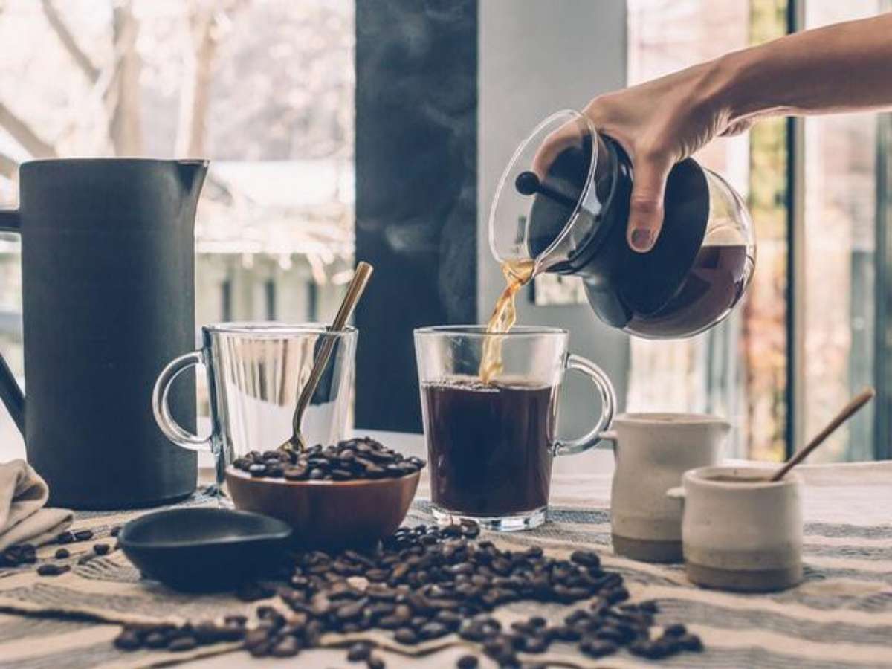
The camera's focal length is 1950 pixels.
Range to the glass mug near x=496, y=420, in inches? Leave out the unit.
42.7
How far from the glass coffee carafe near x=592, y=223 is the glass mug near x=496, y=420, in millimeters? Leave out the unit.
123
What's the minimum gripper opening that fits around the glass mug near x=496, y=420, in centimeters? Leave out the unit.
10.9
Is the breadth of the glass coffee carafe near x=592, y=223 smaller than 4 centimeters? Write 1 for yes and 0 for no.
0
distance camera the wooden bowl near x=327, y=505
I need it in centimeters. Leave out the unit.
101.4
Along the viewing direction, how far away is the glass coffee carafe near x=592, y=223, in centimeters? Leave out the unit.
109.5
